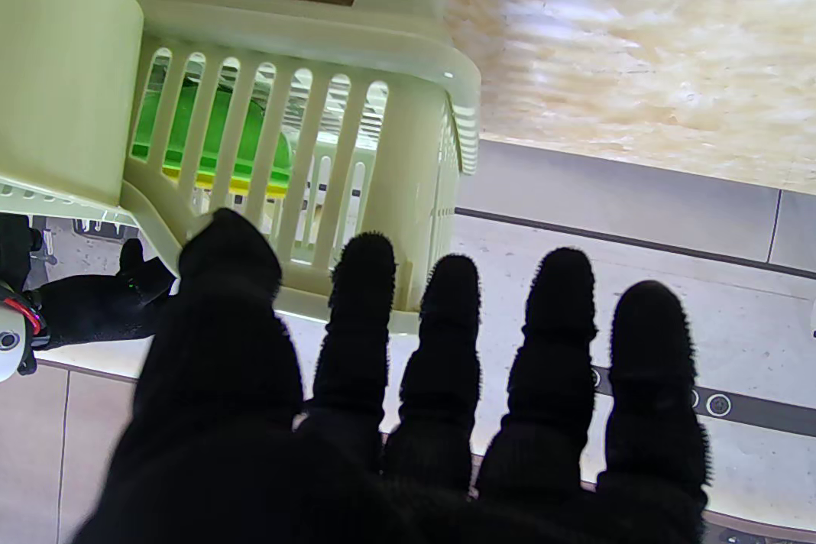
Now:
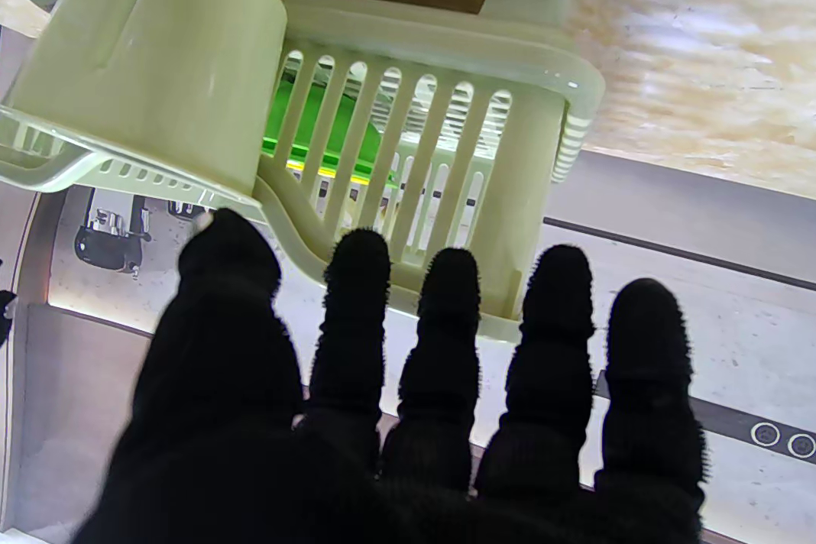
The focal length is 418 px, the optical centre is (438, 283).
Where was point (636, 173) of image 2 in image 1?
[550, 161]
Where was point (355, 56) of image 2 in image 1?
[226, 51]
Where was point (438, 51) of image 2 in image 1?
[308, 43]
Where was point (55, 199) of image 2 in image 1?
out of view
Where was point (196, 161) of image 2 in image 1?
[42, 169]
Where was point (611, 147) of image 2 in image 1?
[522, 138]
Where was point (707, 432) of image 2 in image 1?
hidden
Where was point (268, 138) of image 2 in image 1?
[139, 142]
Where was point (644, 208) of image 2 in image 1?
[560, 194]
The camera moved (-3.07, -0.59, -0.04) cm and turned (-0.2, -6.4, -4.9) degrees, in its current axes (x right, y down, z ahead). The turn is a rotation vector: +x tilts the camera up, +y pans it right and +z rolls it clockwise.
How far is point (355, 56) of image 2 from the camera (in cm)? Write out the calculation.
In image 1: (226, 51)
Lens distortion: small
Corrected for the turn = (226, 51) rotated by (0.2, 6.4, 4.9) degrees = (301, 45)
Disparity in x = 301 − 355 = -54 px
Pixels from centre = 301 − 438 = -137 px
Depth = (focal length × move right − pixels from centre × move ahead) / disparity = (418 × (-3.07) − (-137) × (-0.04)) / (-54) = (-1283.26 − 5.48) / (-54) = -1288.74 / (-54) = 23.9 cm
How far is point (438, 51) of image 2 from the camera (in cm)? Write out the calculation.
In image 1: (308, 43)
Lens distortion: small
Corrected for the turn = (308, 43) rotated by (0.2, 6.4, 4.9) degrees = (378, 39)
Disparity in x = 378 − 438 = -60 px
Pixels from centre = 378 − 438 = -60 px
Depth = (focal length × move right − pixels from centre × move ahead) / disparity = (418 × (-3.07) − (-60) × (-0.04)) / (-60) = (-1283.26 − 2.4) / (-60) = -1285.66 / (-60) = 21.4 cm
